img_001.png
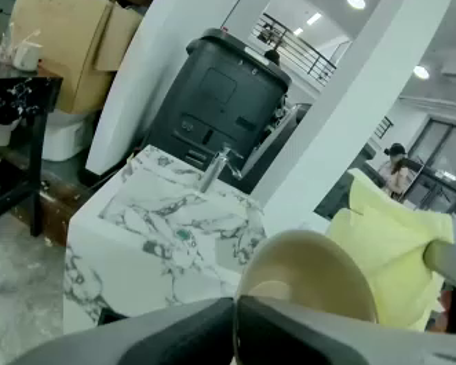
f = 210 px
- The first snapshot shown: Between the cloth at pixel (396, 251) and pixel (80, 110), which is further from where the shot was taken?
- Pixel (80, 110).
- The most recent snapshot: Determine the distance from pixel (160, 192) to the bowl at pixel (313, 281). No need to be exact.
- 58 centimeters.
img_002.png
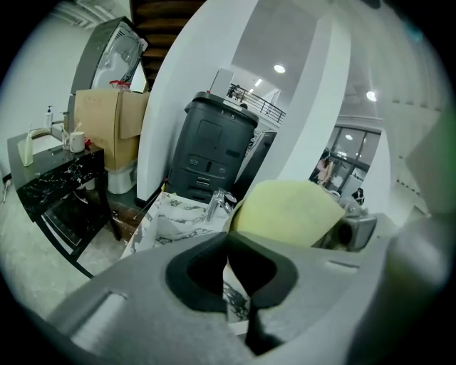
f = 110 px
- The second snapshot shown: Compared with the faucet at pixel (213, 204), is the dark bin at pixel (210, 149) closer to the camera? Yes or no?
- No.
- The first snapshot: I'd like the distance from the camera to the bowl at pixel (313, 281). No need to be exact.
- 14 centimeters.
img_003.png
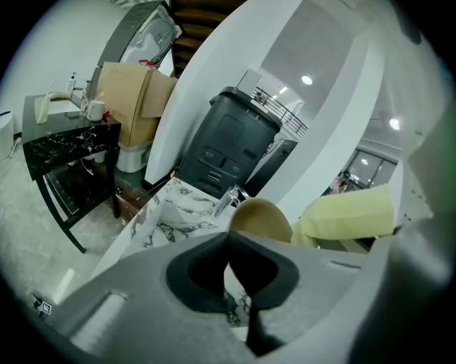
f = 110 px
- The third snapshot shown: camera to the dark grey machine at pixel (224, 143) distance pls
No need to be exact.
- 74 centimeters.
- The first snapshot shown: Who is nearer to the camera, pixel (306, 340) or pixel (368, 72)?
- Pixel (306, 340).
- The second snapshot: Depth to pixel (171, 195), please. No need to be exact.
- 43 centimeters.
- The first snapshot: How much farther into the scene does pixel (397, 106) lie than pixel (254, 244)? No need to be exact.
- 532 centimeters.
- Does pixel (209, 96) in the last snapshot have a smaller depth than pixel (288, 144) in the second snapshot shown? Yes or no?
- No.
